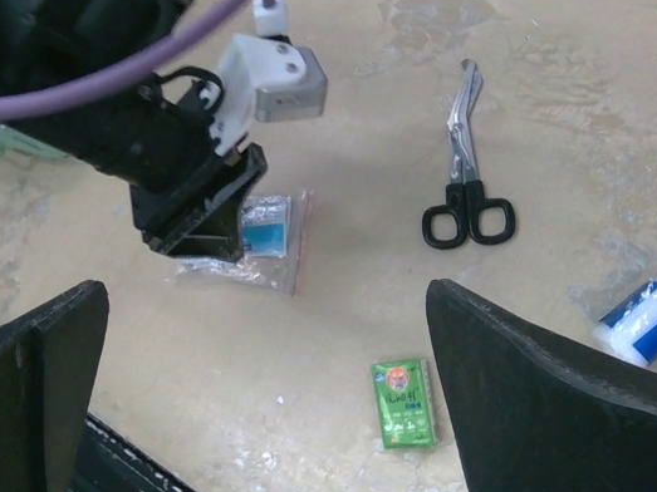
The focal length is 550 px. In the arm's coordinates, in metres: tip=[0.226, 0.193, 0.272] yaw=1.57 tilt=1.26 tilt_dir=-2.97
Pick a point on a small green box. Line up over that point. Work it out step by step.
Small green box: pixel (400, 378)
Going straight down, the gripper lands at: (447, 362)
Error right in the picture ≈ -0.029 m
Error up in the picture ≈ -0.011 m
Picture right, in the arm's axes = (cos(yaw), sin(yaw)) = (cos(1.57), sin(1.57)) = (0.001, 1.000)
Picture up, in the arm's axes = (-sin(yaw), cos(yaw)) = (-1.000, 0.001)
Move = error right × picture right + error up × picture up = -0.029 × (0.001, 1.000) + (-0.011) × (-1.000, 0.001) = (0.011, -0.029) m
New position = tip + move = (0.226, 0.193) + (0.011, -0.029) = (0.237, 0.164) m
Distance to move = √(0.011² + (-0.029)²) = 0.031 m
Lined up to begin with (within 0.02 m)? 0.031 ≥ 0.02, so no
